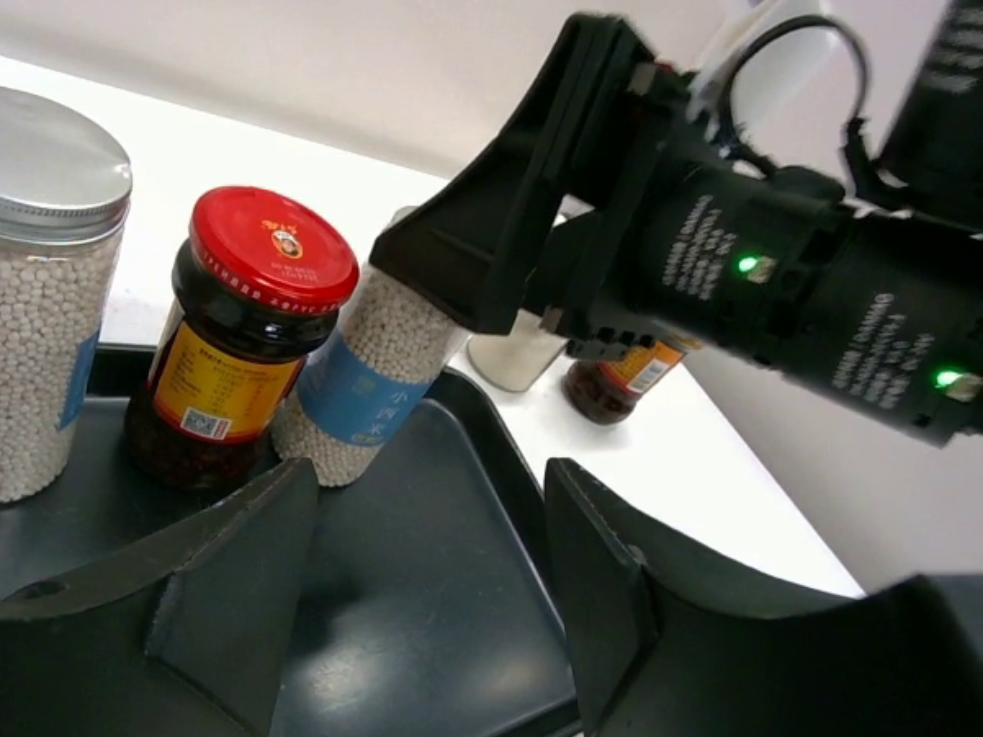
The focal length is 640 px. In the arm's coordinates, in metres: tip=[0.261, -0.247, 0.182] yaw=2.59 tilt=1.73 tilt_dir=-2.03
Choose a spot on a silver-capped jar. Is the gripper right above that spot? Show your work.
Silver-capped jar: at (31, 178)
Going straight down, the gripper lands at: (210, 735)
Gap right in the image ≈ -0.117 m
Gap up in the image ≈ 0.070 m
Image right, in the arm's axes = (cos(yaw), sin(yaw)) = (cos(2.59), sin(2.59)) = (-0.852, 0.524)
Image up, in the arm's axes = (-sin(yaw), cos(yaw)) = (-0.524, -0.852)
Move = gap right × image right + gap up × image up = -0.117 × (-0.852, 0.524) + 0.070 × (-0.524, -0.852) = (0.063, -0.121) m
Goal = tip + move = (0.261, -0.247) + (0.063, -0.121) = (0.324, -0.368) m
Length of the move = √(0.063² + (-0.121)²) = 0.136 m
Lined up (within 0.02 m)? 0.136 ≥ 0.02, so no
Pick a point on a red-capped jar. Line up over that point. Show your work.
Red-capped jar: at (265, 273)
Going straight down, the gripper lands at: (210, 735)
Gap right in the image ≈ -0.050 m (measured parallel to the ground, though from here the point appears right of the landing spot)
Gap up in the image ≈ 0.097 m
Image right, in the arm's axes = (cos(yaw), sin(yaw)) = (cos(2.59), sin(2.59)) = (-0.852, 0.524)
Image up, in the arm's axes = (-sin(yaw), cos(yaw)) = (-0.524, -0.852)
Move = gap right × image right + gap up × image up = -0.050 × (-0.852, 0.524) + 0.097 × (-0.524, -0.852) = (-0.008, -0.109) m
Goal = tip + move = (0.261, -0.247) + (-0.008, -0.109) = (0.253, -0.356) m
Length of the move = √((-0.008)² + (-0.109)²) = 0.109 m
Lined up before the move (within 0.02 m)? 0.109 ≥ 0.02, so no
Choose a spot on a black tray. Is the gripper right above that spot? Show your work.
Black tray: at (429, 674)
Going straight down, the gripper lands at: (210, 735)
Gap right in the image ≈ 0.095 m
Gap up in the image ≈ 0.048 m
Image right, in the arm's axes = (cos(yaw), sin(yaw)) = (cos(2.59), sin(2.59)) = (-0.852, 0.524)
Image up, in the arm's axes = (-sin(yaw), cos(yaw)) = (-0.524, -0.852)
Move = gap right × image right + gap up × image up = 0.095 × (-0.852, 0.524) + 0.048 × (-0.524, -0.852) = (-0.106, 0.009) m
Goal = tip + move = (0.261, -0.247) + (-0.106, 0.009) = (0.155, -0.238) m
Length of the move = √((-0.106)² + 0.009²) = 0.106 m
Lined up (within 0.02 m)? 0.106 ≥ 0.02, so no
